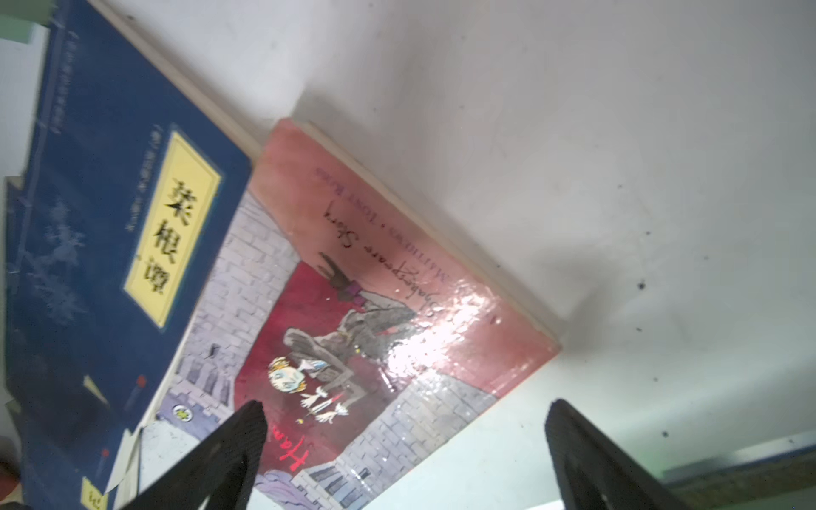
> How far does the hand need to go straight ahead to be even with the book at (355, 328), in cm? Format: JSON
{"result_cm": 4}
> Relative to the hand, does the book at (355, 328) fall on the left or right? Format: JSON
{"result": "left"}
